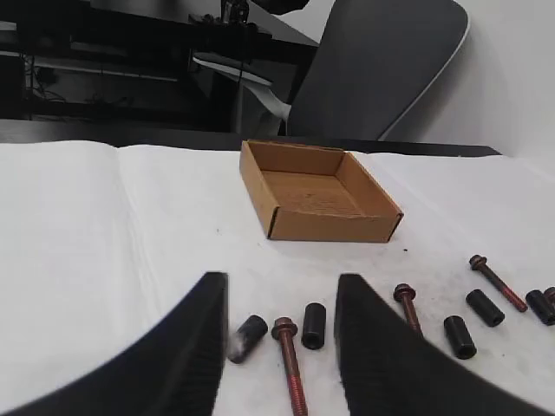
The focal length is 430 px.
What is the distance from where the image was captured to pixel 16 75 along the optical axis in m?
1.680

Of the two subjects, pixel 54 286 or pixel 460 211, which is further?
pixel 460 211

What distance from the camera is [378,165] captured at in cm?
68.5

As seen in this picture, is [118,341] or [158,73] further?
[158,73]

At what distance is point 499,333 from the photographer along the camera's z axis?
0.401 m

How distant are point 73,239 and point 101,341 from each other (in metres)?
0.113

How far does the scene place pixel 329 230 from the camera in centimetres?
44.2

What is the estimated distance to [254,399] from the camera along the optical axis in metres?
0.282

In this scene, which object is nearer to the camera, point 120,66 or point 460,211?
point 460,211

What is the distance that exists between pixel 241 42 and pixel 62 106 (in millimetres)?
1073

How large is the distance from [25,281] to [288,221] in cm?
22.6

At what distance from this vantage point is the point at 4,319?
0.944 ft

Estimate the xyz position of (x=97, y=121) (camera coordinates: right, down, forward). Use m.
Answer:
(-0.865, -0.324, 2.063)

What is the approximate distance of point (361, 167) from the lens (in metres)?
0.556

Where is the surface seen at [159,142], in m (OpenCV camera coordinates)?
(-0.157, -0.062, 0.567)

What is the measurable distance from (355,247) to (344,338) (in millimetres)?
364

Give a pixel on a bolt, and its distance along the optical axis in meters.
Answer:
(288, 368), 0.300 meters

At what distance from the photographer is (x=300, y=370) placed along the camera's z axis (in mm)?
310
